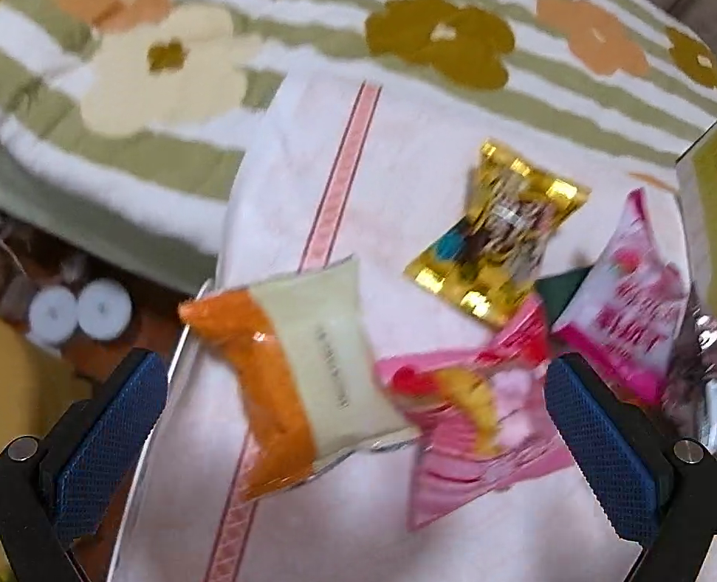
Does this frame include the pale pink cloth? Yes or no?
yes
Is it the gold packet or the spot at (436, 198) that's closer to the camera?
the gold packet
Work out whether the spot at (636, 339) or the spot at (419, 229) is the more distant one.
the spot at (419, 229)
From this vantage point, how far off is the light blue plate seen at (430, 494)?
No light blue plate in view, so I can't say.
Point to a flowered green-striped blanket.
(225, 18)
